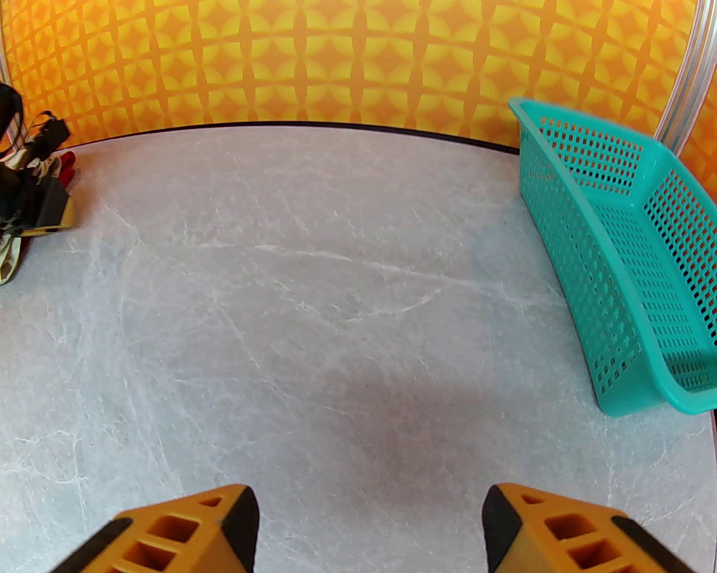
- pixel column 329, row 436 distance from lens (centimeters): 23.0
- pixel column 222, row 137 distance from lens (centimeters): 45.1
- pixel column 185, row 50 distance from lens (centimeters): 37.6
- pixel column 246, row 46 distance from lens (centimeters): 37.9
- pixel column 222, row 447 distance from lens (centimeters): 22.0
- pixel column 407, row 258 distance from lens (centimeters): 32.1
